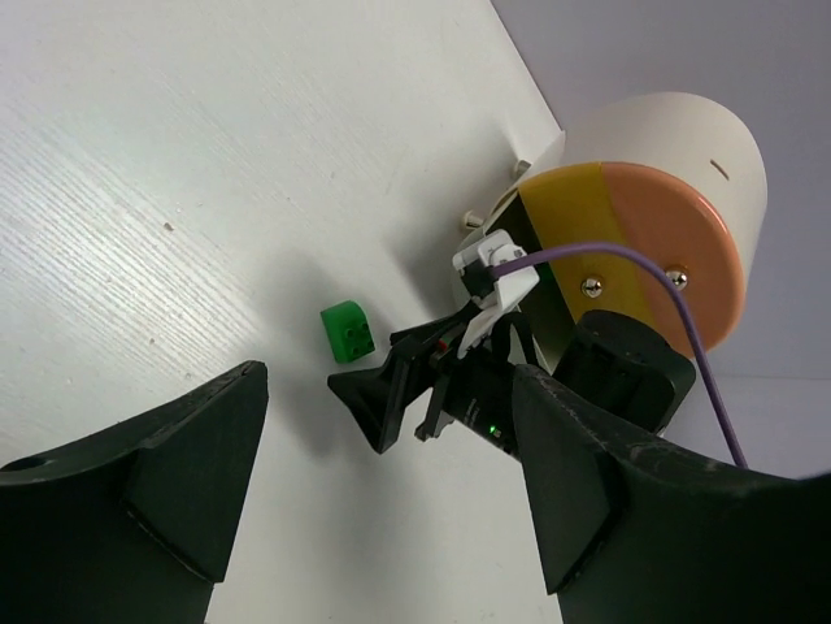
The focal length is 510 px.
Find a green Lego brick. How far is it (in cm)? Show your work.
Pixel: (344, 319)
Opposite edges: (339, 304), (357, 357)
Apparent span = √((357 - 339)² + (357 - 304)²) = 56 px
Real span ≈ 4.8 cm
Distance from the camera = focal length · real span / apparent span = 510 · 4.8 / 56 = 43.7 cm
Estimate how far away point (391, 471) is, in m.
0.48
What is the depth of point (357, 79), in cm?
47.3
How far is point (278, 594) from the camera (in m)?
0.40
